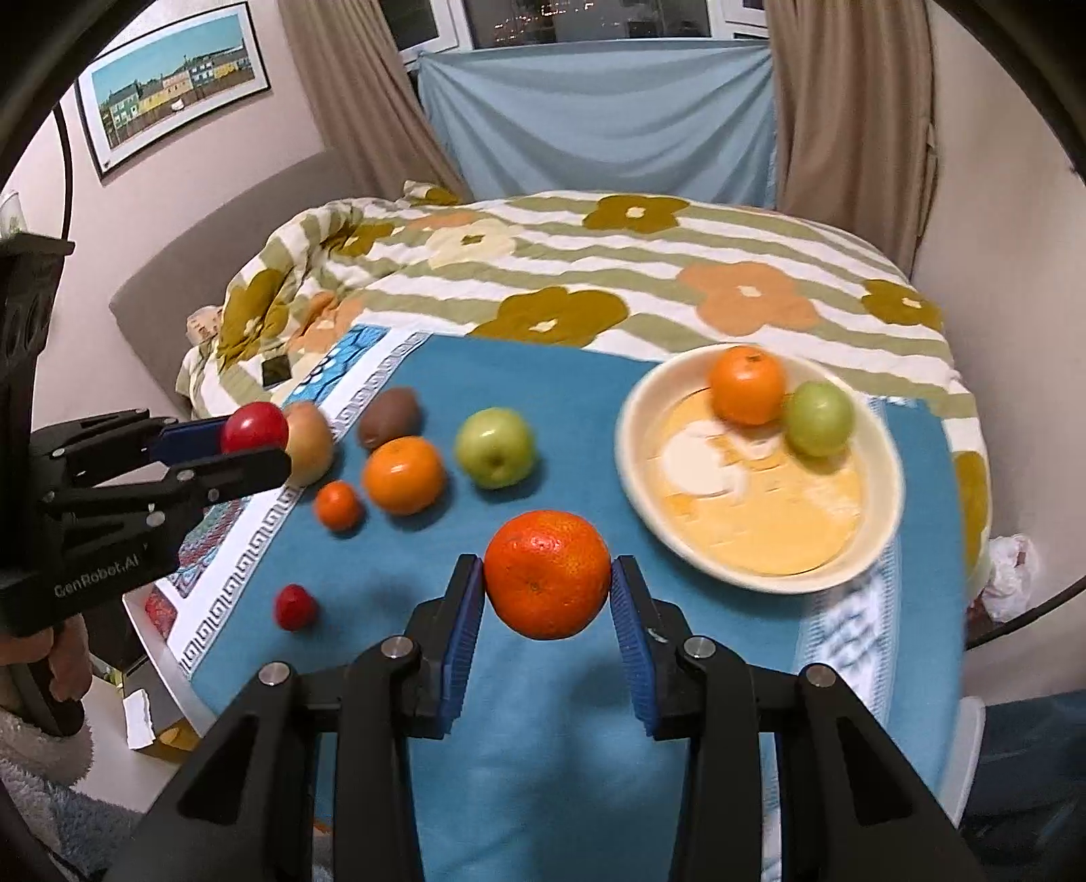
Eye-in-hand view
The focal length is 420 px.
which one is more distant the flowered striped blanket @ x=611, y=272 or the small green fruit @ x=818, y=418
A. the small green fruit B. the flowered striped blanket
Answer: B
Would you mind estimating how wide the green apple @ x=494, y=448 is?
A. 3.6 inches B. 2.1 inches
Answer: B
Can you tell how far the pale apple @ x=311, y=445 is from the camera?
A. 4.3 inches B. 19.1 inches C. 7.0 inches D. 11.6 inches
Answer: D
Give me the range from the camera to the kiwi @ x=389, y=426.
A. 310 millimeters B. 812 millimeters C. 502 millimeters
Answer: A
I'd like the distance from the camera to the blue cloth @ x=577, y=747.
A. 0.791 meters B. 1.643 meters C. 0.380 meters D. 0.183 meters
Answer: D
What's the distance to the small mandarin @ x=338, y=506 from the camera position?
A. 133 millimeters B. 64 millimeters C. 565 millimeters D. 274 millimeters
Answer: D
